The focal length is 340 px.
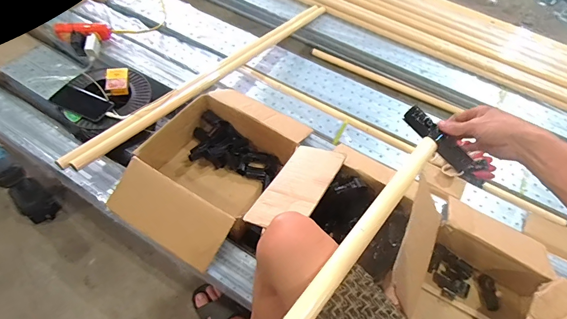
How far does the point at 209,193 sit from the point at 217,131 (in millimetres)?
175

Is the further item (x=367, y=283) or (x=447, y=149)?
(x=447, y=149)

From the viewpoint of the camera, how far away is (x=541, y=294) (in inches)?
28.22

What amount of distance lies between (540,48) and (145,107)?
161.5 centimetres

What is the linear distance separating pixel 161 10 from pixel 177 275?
104.7 cm

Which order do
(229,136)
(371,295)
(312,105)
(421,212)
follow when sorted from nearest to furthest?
(371,295) → (421,212) → (229,136) → (312,105)

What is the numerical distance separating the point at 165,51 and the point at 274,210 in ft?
2.701

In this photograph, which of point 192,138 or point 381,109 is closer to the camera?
point 192,138

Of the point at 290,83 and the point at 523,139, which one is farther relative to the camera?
the point at 290,83

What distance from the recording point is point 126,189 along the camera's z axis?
0.805 metres

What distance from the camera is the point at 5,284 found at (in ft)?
2.796

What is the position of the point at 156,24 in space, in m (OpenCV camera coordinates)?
(-0.489, -0.520, 1.327)

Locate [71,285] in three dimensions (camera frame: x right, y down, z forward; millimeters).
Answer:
(-527, 314, 857)

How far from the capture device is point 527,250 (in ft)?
2.729

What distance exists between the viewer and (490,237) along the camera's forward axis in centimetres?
83.0

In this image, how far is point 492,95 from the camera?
51.53 inches

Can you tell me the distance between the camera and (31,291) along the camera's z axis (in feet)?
2.757

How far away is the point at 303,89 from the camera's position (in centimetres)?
121.9

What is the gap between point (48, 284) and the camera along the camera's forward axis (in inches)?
33.53

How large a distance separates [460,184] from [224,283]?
2.477 ft

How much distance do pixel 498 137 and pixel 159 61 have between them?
99.4 centimetres

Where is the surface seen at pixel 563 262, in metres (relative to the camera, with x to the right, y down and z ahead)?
(0.693, 0.255, 0.853)

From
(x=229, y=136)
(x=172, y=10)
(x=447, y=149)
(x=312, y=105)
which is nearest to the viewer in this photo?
(x=447, y=149)
